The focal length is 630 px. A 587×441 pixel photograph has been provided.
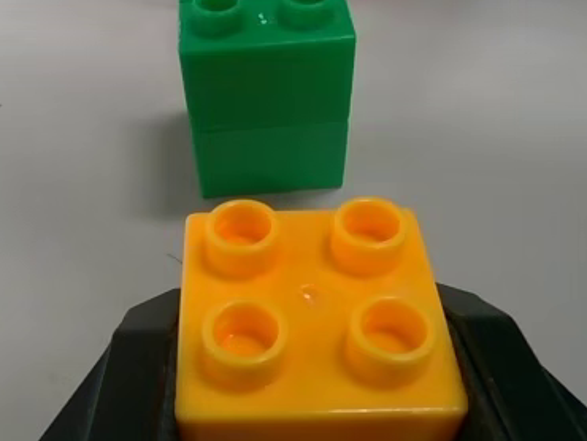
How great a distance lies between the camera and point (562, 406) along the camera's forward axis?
0.066 meters

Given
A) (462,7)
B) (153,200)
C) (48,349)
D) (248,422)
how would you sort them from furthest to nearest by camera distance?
(462,7) > (153,200) > (48,349) > (248,422)

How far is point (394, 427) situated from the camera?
68mm

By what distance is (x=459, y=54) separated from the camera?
0.169m

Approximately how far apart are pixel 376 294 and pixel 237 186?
6.2 centimetres

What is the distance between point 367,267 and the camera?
0.079 meters

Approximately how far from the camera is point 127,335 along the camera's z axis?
0.076 metres

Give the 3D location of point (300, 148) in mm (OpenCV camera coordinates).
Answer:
(1, -14, 128)

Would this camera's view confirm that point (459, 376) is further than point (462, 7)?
No

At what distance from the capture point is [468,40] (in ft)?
0.567

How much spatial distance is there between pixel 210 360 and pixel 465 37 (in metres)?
0.136

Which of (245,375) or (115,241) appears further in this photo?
(115,241)

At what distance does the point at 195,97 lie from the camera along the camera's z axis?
0.380ft

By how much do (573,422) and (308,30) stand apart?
0.251ft

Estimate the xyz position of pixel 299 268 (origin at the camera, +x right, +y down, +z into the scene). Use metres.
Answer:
(0.001, 0.006, 0.080)

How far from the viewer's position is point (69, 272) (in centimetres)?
12.2

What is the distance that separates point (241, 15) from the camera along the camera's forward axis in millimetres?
113

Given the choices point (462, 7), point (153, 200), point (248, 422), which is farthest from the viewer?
point (462, 7)

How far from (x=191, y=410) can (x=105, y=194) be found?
82 mm

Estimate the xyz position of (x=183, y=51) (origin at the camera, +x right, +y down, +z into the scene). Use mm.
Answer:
(-19, -29, 110)

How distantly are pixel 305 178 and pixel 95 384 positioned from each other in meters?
0.075

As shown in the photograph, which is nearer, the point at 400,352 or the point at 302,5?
the point at 400,352

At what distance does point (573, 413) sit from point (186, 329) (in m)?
0.043
